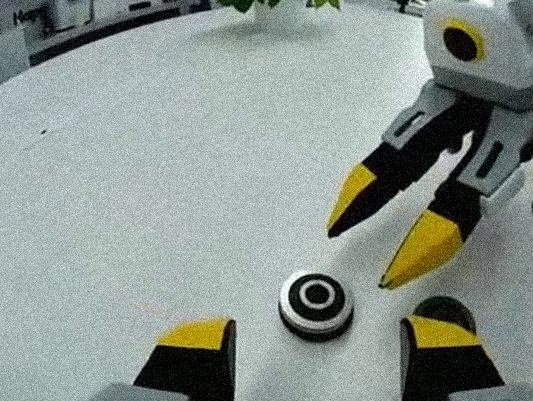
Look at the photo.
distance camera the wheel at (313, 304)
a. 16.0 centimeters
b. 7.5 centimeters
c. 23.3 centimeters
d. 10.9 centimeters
a. 16.0 centimeters
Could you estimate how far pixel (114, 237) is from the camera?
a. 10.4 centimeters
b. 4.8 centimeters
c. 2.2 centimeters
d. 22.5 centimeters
d. 22.5 centimeters
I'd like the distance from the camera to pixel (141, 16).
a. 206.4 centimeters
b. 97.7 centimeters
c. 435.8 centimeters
a. 206.4 centimeters
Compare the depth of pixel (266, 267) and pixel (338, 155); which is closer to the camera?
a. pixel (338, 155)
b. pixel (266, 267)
b. pixel (266, 267)
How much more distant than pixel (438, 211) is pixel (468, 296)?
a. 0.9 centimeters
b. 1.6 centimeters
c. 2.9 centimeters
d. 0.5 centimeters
c. 2.9 centimeters
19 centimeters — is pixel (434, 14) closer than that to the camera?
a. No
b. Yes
b. Yes
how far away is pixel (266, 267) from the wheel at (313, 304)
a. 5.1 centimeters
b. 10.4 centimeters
a. 5.1 centimeters
